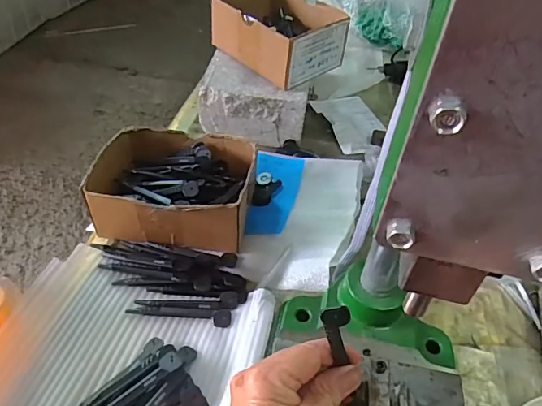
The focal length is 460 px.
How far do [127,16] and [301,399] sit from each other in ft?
7.242

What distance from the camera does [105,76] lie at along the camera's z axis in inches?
66.50

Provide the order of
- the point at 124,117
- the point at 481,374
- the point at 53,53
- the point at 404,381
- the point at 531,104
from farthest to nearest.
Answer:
the point at 53,53 > the point at 124,117 > the point at 481,374 > the point at 404,381 > the point at 531,104

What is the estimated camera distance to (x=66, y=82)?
1.644 m

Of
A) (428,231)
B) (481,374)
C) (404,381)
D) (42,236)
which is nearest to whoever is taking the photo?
(428,231)

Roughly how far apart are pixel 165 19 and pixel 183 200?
1877 mm

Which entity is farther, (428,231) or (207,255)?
(207,255)

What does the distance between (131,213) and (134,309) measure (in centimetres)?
9.5

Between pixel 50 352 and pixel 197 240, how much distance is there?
16.6cm

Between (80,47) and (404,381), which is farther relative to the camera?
(80,47)

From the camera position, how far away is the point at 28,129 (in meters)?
1.478

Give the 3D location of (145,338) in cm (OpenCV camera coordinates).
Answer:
(-11.5, 12.4, 42.5)

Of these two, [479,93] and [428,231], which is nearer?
[479,93]

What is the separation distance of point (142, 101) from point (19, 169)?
47.4 centimetres

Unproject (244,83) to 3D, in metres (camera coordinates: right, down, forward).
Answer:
(-0.035, -0.157, 0.609)

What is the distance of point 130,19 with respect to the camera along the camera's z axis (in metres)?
2.121

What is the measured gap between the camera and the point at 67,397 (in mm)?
381

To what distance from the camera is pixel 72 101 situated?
62.50 inches

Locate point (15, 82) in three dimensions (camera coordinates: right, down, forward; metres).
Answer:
(-0.885, -0.417, 1.603)

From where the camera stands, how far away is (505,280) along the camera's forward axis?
503 mm

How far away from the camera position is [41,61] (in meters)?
1.731

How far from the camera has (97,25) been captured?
6.697ft

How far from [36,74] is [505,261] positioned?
181.4cm
